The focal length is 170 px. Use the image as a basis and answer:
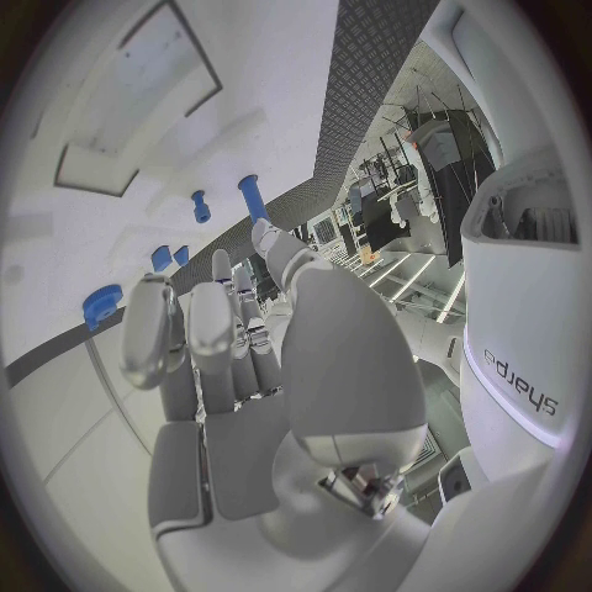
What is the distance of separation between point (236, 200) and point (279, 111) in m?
0.103

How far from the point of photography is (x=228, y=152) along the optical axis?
0.098m

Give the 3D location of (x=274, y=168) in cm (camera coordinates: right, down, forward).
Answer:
(-1.7, -10.7, 15.5)

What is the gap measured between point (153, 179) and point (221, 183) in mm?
62

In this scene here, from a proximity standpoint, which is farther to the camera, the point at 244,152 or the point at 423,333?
the point at 423,333

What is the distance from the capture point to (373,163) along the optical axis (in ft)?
5.941

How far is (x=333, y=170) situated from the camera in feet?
0.830

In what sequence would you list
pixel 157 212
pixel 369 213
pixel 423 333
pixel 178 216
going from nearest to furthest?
pixel 157 212 < pixel 178 216 < pixel 423 333 < pixel 369 213

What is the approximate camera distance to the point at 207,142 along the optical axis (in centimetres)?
7.9

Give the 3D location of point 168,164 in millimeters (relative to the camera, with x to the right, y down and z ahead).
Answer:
(-74, -64, 73)

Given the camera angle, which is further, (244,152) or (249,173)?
(249,173)

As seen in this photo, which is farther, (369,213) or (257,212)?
(369,213)

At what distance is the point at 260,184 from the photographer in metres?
0.170

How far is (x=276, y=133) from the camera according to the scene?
0.108 meters

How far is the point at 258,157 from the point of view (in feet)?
0.405

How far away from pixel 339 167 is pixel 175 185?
25.6 cm

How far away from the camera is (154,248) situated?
0.478 feet

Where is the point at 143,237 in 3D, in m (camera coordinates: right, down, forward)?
(-0.138, -0.044, 0.116)

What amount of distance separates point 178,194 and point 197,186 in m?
0.017

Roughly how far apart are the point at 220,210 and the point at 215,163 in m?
0.076

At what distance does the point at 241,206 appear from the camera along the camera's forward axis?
19.6cm

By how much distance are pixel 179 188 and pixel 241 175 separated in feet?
0.188

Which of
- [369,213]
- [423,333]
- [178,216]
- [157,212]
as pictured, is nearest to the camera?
[157,212]
